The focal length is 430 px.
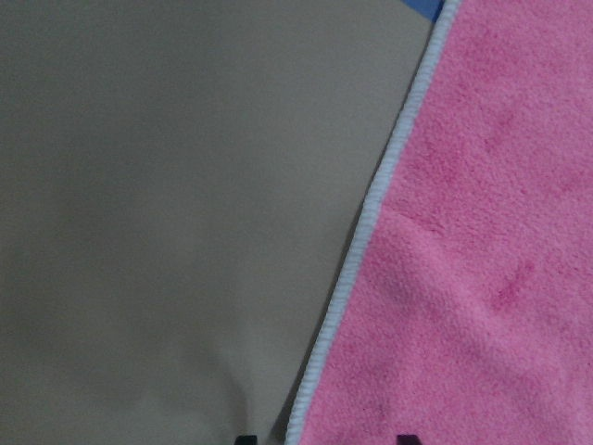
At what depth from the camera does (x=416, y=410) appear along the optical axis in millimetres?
177

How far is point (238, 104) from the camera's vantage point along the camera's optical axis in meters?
0.166

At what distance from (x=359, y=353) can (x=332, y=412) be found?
0.026m

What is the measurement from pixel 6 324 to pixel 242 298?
0.085 metres

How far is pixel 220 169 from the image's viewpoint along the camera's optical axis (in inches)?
6.53

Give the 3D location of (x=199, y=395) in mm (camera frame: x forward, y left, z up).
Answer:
(165, 37, -66)

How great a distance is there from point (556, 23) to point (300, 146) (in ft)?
0.411

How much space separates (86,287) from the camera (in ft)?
0.523

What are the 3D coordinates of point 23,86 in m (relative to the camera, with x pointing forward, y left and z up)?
(0.155, 0.099, 0.050)

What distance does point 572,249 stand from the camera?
186 mm

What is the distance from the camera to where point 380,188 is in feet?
0.572

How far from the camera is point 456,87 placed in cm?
17.8

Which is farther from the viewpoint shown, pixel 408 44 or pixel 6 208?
pixel 408 44

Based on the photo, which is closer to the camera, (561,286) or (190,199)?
(190,199)

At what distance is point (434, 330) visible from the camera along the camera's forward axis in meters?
0.178

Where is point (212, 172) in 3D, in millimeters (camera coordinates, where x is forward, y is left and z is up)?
(165, 32, 20)

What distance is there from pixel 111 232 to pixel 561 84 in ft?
0.642

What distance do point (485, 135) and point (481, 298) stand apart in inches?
2.68

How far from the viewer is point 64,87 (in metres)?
0.157

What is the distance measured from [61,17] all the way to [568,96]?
8.17 inches
